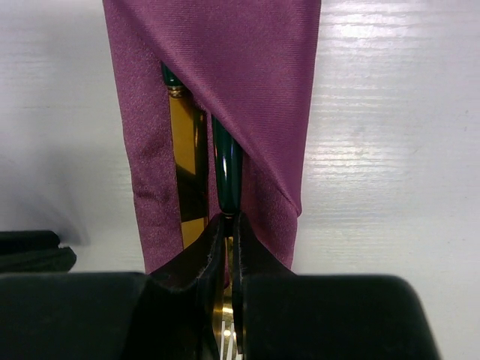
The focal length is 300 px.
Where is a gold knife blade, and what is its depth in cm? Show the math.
Position in the image: (188, 160)
Edge pixels: (176, 167), (208, 164)
Span in pixels = √((208 - 176)² + (167 - 164)²) = 32 px
True span ≈ 1.5 cm
Depth = focal length · true span / span in pixels = 300 · 1.5 / 32 = 14.1 cm
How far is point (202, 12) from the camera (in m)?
0.11
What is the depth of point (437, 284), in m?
0.17
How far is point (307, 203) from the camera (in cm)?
15.6
